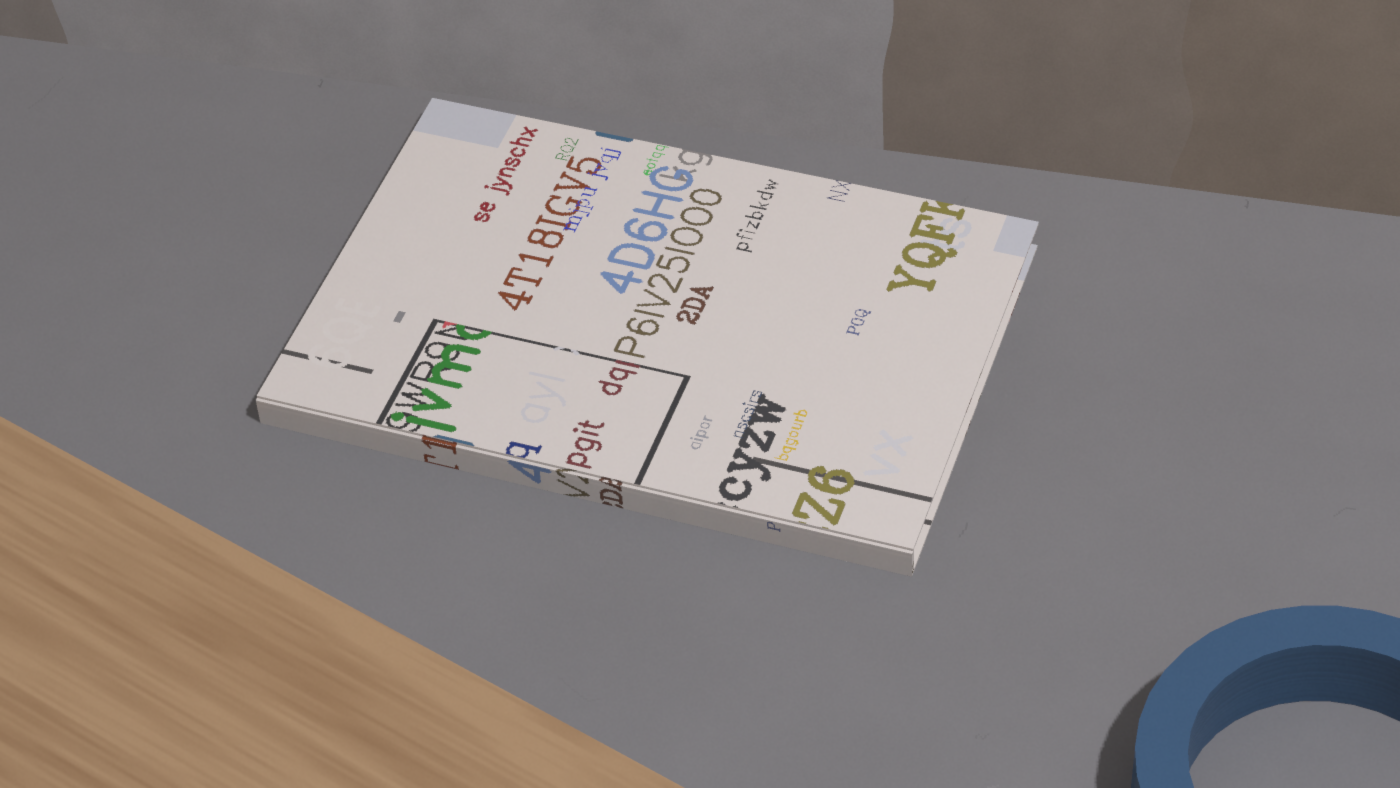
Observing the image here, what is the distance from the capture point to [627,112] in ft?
4.270

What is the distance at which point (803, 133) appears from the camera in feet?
4.223

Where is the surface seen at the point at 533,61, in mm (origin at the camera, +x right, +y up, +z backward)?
(-68, 137, -1293)

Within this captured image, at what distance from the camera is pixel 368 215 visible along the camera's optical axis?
965 mm

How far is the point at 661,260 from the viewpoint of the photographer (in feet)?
3.106

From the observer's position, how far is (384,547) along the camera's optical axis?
888 mm

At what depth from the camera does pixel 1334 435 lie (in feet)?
2.961

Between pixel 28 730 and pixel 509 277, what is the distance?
0.659ft

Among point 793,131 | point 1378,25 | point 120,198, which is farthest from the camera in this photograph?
point 793,131

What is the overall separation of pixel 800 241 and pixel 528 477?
0.385 ft

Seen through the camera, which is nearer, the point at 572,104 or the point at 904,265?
the point at 904,265

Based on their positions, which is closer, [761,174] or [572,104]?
[761,174]

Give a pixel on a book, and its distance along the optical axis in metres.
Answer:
(660, 332), 0.926 metres

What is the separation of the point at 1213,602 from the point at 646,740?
0.161 m

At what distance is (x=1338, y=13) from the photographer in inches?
46.41

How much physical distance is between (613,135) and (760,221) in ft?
0.200

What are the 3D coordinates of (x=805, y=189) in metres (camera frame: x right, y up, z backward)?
(0.032, 0.063, -0.965)

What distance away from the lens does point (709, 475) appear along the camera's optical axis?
0.887 m
